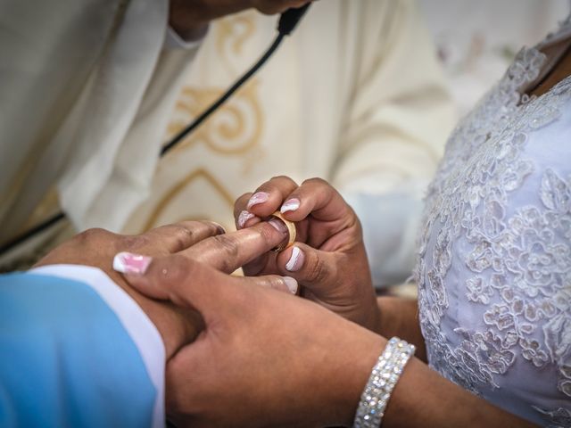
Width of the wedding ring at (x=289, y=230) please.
2.1 cm
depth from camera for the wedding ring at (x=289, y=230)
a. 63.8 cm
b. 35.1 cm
a
